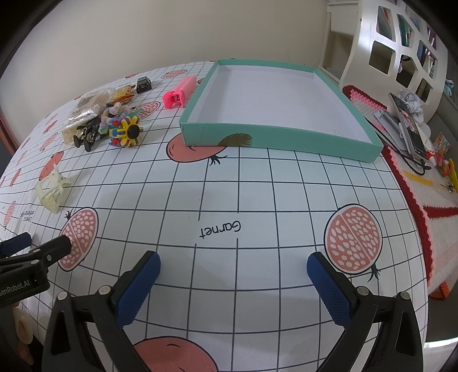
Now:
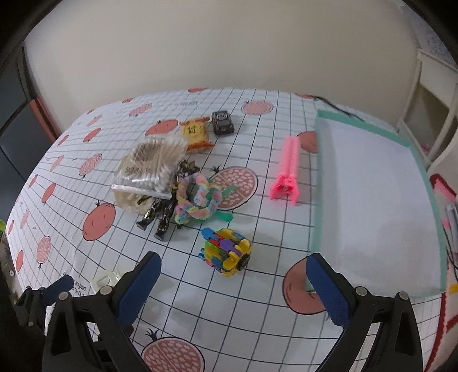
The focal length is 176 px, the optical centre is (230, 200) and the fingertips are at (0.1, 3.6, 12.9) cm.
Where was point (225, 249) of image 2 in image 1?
[119, 120]
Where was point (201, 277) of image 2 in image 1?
[109, 159]
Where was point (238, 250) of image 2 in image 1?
[128, 119]
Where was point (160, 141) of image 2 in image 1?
[95, 94]
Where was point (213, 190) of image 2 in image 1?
[124, 107]
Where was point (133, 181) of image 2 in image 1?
[76, 118]
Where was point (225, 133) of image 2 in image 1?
[144, 90]
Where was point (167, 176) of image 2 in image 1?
[97, 108]
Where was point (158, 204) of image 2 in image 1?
[89, 126]
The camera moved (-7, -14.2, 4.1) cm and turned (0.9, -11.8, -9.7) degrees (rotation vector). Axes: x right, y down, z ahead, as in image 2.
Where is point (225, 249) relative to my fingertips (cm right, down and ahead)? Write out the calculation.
Same point in image 1: (119, 120)
Lens distortion: too large to triangulate
Depth ≈ 13.9 cm
Right of the camera = (x − centre x) × depth ÷ focal length = (225 − 230) × 13.9 ÷ 176 = -0.4 cm
Down from the camera = (y − centre y) × depth ÷ focal length = (249 − 200) × 13.9 ÷ 176 = 3.9 cm
Offset = (right, down, depth) − fingertips = (-0.4, 3.9, 13.9) − (0.1, 3.6, 12.9) = (-0.5, 0.3, 1.0) cm
Between the fingers? maybe
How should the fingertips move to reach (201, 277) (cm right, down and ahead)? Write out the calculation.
Same point in image 1: (109, 159)
Lens distortion: too large to triangulate
Depth ≈ 15.9 cm
Right of the camera ≈ -2.8 cm
Down from the camera ≈ 7.6 cm
Offset = (right, down, depth) − fingertips = (-2.8, 7.6, 15.9) − (0.1, 3.6, 12.9) = (-2.9, 4.0, 3.0) cm
Between the fingers? no
